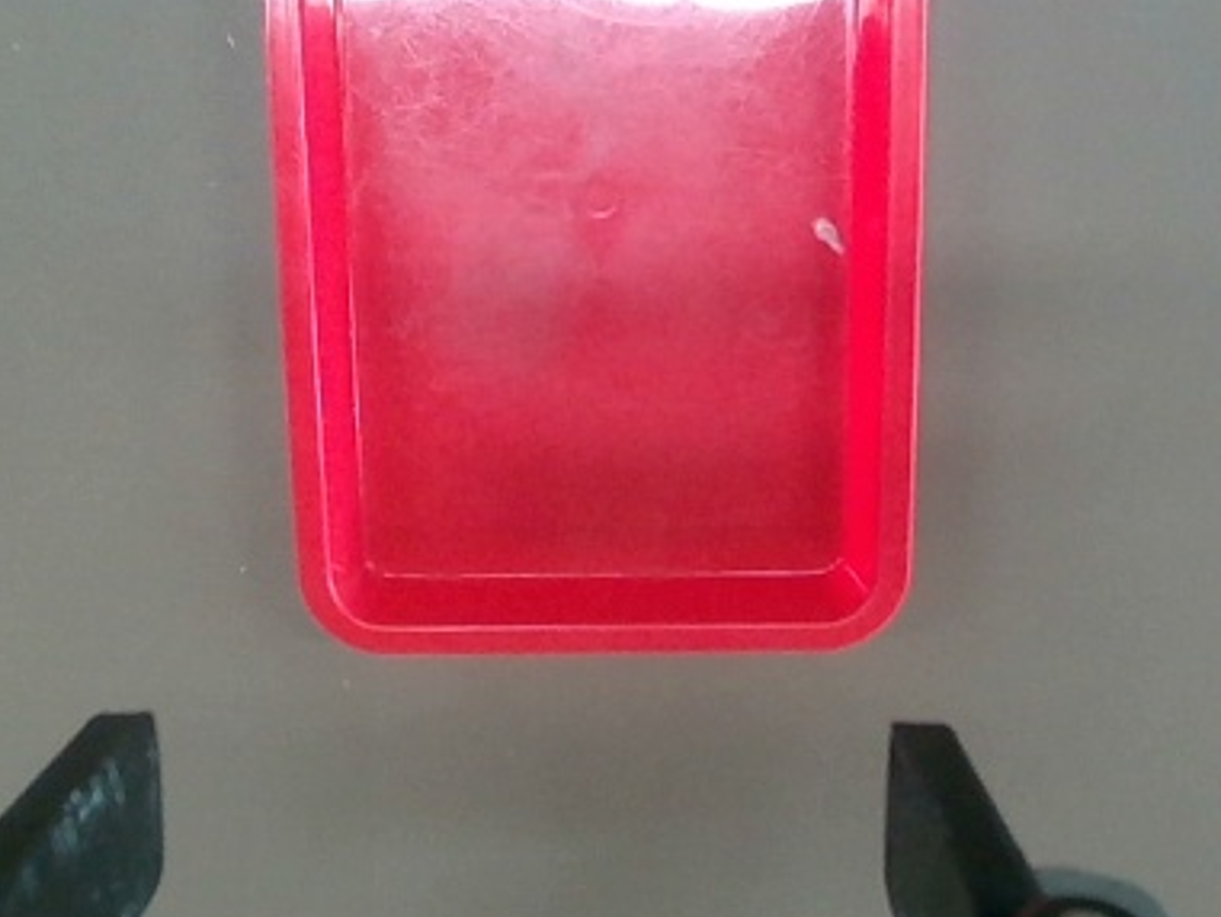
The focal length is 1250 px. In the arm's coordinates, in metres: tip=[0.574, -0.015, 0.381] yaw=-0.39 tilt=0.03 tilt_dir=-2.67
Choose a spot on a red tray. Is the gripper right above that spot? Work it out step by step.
Red tray: pixel (600, 100)
Spot straight below the gripper: (604, 315)
Offset right in the image ≈ 0.000 m
Offset up in the image ≈ 0.093 m
Image right, in the arm's axes = (cos(yaw), sin(yaw)) = (cos(-0.39), sin(-0.39)) = (0.925, -0.380)
Image up, in the arm's axes = (-sin(yaw), cos(yaw)) = (0.380, 0.925)
Move = offset right × image right + offset up × image up = 0.000 × (0.925, -0.380) + 0.093 × (0.380, 0.925) = (0.035, 0.086) m
Target = tip + move = (0.574, -0.015) + (0.035, 0.086) = (0.609, 0.071) m
Length of the move = √(0.035² + 0.086²) = 0.093 m
Lined up (within 0.02 m)? 0.093 ≥ 0.02, so no
